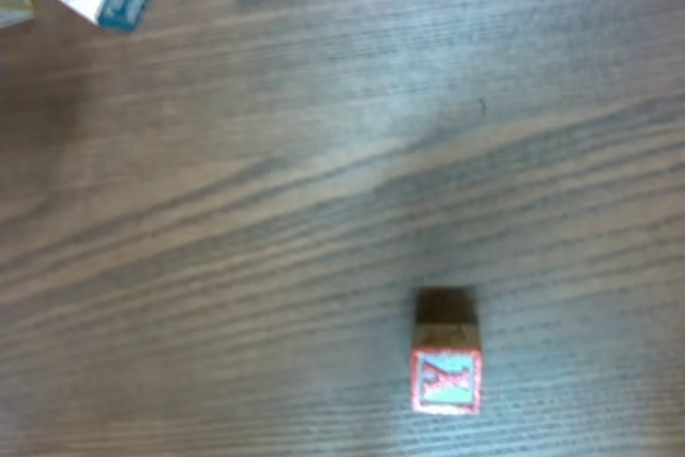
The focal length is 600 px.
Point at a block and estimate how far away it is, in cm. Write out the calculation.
Pixel: (448, 354)
Edge pixels: (447, 324), (447, 413)
Span in the image = 413 - 324 = 89 px
Actual span ≈ 3.9 cm
Depth = focal length * actual span / span in the image = 600 * 3.9 / 89 = 26.3 cm
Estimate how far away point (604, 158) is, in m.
0.247
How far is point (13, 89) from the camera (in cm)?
26.4
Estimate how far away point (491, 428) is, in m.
0.291
